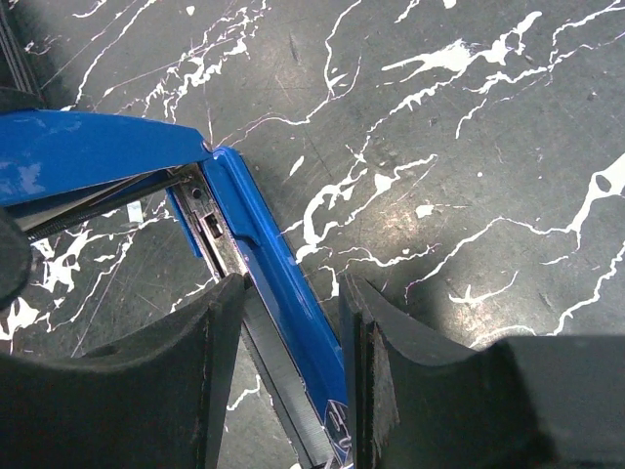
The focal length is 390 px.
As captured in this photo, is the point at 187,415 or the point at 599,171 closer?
the point at 187,415

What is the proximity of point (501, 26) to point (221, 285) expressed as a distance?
0.498 feet

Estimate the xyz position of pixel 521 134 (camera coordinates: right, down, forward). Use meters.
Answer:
(0.083, -0.041, 0.152)

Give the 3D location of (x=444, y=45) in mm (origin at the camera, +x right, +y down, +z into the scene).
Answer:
(56, -82, 162)

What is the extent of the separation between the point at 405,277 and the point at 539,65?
100 mm

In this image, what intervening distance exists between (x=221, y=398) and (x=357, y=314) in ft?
0.156

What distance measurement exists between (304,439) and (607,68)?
18.5 cm

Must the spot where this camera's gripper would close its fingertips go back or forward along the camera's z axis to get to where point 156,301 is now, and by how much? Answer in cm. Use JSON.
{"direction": "forward", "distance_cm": 3.9}

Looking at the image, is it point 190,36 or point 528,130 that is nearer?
point 528,130

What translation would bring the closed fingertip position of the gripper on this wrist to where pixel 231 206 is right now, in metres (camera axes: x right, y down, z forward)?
(-0.025, -0.030, 0.009)

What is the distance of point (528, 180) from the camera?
5.91 inches

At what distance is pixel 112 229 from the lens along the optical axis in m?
0.198

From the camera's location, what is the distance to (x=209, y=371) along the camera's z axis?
0.097m

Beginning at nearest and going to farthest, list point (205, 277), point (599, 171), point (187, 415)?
point (187, 415) < point (599, 171) < point (205, 277)

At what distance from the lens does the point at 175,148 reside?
0.138 metres

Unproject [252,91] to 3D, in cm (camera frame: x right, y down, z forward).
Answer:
(-2.9, -7.0, 18.3)

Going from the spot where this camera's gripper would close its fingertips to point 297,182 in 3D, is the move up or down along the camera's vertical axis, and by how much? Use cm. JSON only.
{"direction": "up", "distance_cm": 4.2}

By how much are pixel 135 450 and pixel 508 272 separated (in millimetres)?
139

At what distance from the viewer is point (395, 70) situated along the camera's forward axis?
0.166 metres

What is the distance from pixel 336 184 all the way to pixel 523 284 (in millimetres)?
86

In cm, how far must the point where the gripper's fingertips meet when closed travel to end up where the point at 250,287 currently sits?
1.7

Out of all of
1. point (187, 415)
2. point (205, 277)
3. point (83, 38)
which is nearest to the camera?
point (187, 415)

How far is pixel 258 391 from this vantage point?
0.172 meters

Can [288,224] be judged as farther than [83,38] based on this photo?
No

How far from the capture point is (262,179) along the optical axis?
179 millimetres

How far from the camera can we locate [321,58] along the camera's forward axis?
0.175 metres

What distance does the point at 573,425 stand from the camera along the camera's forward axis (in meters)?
0.031
